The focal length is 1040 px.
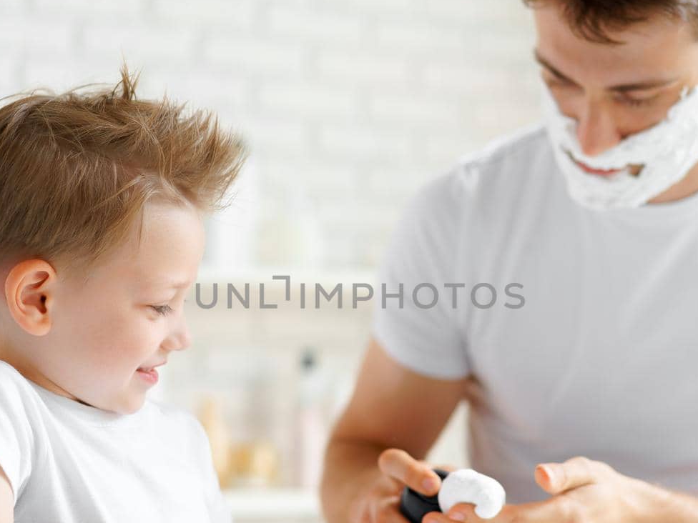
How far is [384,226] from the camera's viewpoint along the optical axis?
8.99ft

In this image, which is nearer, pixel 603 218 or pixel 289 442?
pixel 603 218

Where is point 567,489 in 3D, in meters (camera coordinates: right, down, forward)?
(0.21, 0.22, 1.00)

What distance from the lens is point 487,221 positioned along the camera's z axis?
4.67 ft

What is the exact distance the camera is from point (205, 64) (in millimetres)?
2581

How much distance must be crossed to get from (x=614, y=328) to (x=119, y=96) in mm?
717

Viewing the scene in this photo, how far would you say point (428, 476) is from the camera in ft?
3.42

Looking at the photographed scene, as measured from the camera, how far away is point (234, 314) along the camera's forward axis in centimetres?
257

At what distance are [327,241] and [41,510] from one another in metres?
1.93

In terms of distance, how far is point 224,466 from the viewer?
2.42m

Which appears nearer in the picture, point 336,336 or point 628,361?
point 628,361

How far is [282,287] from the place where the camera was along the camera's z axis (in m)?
2.49

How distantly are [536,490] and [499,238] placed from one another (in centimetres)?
34

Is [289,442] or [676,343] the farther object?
[289,442]

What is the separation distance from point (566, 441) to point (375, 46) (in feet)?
5.28

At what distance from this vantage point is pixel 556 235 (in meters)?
1.39

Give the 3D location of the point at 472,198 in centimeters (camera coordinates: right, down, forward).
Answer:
(17, -9, 144)

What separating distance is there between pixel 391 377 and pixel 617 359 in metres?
0.30

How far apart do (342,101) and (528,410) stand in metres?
1.49

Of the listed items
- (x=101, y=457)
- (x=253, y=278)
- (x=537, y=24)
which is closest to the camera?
(x=101, y=457)

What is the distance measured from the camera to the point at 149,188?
0.85 metres

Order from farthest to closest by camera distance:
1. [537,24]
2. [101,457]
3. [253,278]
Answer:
[253,278], [537,24], [101,457]

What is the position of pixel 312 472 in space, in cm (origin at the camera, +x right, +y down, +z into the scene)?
(-9, 50, 246)
